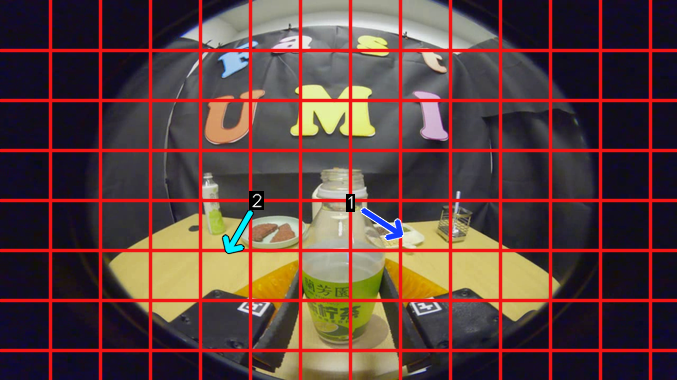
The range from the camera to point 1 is 471 mm.
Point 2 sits 340 mm from the camera.
